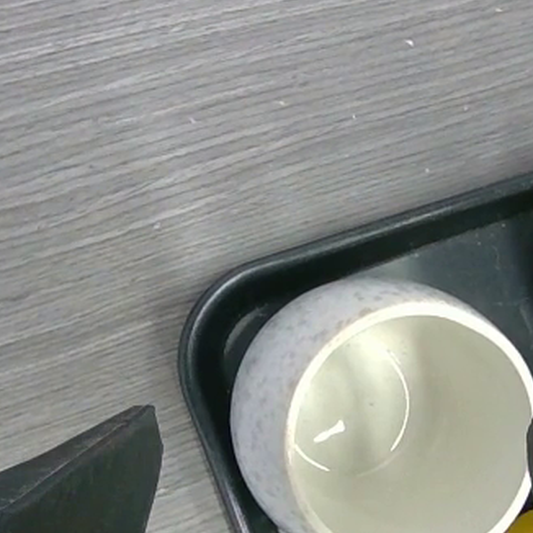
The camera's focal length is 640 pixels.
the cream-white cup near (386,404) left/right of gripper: right
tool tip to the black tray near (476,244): 15.1cm
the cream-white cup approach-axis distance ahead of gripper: 6.6cm
